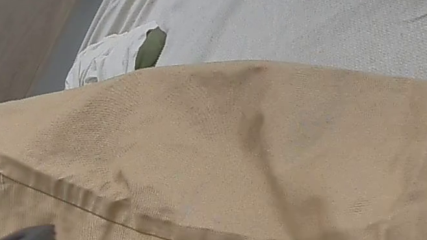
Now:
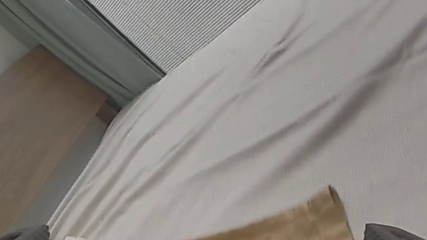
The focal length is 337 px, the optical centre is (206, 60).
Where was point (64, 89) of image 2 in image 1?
out of view
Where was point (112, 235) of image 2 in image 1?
[155, 13]
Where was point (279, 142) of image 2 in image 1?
out of view
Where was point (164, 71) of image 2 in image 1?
out of view
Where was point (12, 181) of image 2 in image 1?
[36, 21]
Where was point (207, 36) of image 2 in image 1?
out of view
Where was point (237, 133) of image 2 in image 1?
out of view
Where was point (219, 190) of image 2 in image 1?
out of view
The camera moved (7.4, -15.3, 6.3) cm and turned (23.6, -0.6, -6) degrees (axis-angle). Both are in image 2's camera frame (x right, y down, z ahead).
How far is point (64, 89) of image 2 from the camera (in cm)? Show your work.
In image 1: out of view, so can't triangulate
Depth ≈ 134.2 cm
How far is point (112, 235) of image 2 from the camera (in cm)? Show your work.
In image 1: (155, 13)
Lens distortion: too large to triangulate
Depth ≈ 55.2 cm
